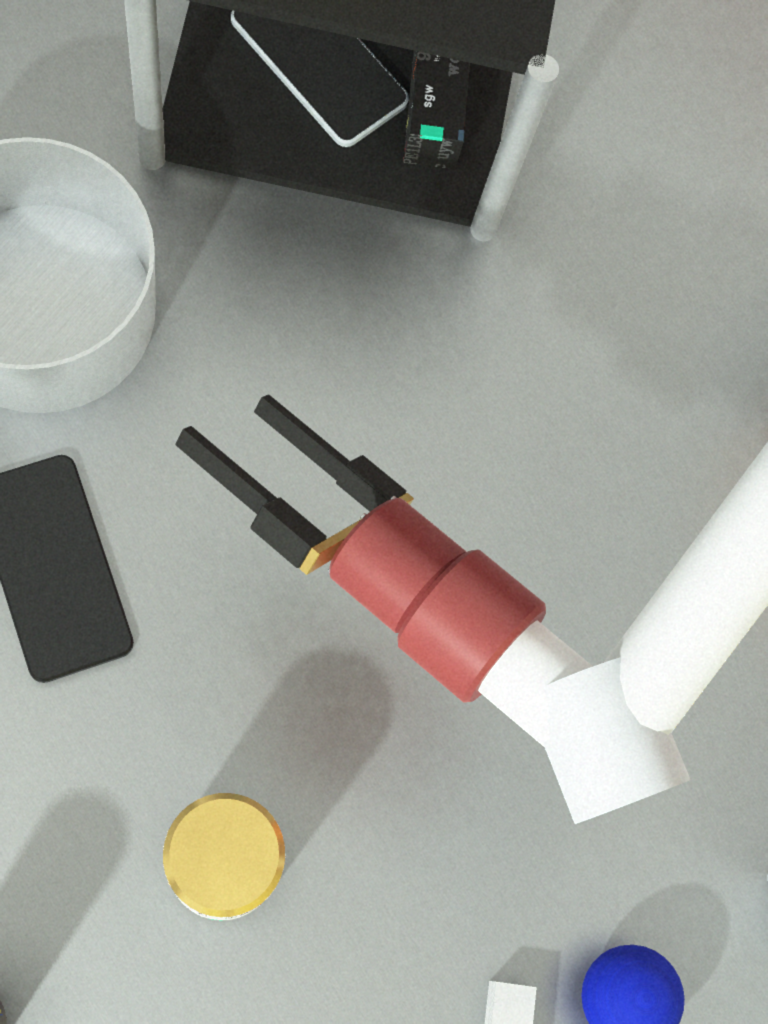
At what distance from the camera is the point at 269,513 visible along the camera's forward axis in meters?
0.851

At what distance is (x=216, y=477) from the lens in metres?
0.876

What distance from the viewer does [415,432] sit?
45.00 inches

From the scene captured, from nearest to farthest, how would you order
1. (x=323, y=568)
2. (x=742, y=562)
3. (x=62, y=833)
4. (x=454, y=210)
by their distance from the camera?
(x=742, y=562)
(x=62, y=833)
(x=323, y=568)
(x=454, y=210)

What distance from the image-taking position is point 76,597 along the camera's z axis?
1.076 m

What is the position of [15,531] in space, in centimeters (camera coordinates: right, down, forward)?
(-25.7, 1.4, 108.4)

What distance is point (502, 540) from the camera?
1128mm

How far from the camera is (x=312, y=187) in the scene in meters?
1.178

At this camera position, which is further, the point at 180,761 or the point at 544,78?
the point at 180,761

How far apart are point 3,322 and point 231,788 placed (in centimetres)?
37.5

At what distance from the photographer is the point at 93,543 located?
1087 millimetres

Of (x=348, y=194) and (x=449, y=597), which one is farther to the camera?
(x=348, y=194)

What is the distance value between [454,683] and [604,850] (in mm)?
288

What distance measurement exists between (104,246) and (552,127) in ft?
1.189

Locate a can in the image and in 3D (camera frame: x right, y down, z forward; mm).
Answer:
(223, 856), at (-97, 208, 940)

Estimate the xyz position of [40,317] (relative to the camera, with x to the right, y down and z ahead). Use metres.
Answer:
(-0.250, -0.141, 1.132)

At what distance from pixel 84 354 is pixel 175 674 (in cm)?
22.8

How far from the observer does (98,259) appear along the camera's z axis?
3.770ft
